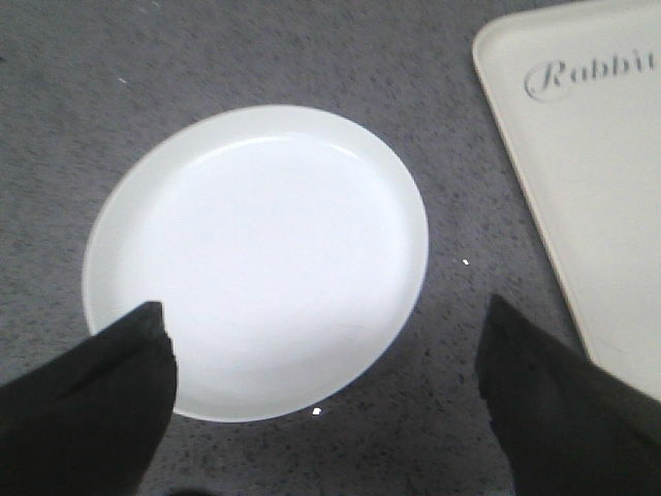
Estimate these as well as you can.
Next, the distance between pixel (144, 178) and pixel (316, 110). Use cm. Just the number.
11.8
Pixel (184, 184) and pixel (353, 432): which is further from the camera?
pixel (184, 184)
Compute the norm of the vector from pixel (353, 432) to pixel (184, 184). Use cm. Just the number.
17.6
Check if pixel (316, 110) is closer to camera than pixel (385, 366). True or false?
False
what is distance of pixel (331, 95) to the camera
Use cm. Just the number.
34.3
From the camera's point of view, is pixel (181, 40) or pixel (144, 178) farther away?
pixel (181, 40)
How far is pixel (181, 40) to pixel (385, 366)? Use cm. Just the number.
28.2
